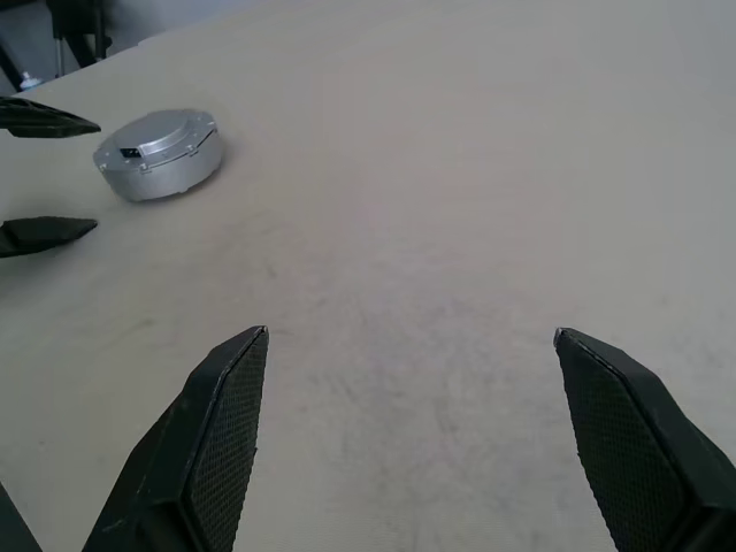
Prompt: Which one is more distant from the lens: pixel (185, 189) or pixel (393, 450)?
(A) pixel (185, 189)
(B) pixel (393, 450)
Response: (A)

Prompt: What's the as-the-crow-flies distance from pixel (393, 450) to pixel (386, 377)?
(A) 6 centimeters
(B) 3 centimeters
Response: (B)

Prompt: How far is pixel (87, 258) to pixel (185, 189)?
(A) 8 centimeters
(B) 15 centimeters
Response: (A)

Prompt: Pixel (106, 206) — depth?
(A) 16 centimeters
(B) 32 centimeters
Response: (B)

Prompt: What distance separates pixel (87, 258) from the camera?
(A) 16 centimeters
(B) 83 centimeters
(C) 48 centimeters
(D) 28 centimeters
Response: (D)

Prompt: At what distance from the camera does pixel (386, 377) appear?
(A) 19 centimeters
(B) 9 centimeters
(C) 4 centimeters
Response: (A)

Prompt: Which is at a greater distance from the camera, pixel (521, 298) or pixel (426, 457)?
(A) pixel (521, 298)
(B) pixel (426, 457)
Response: (A)

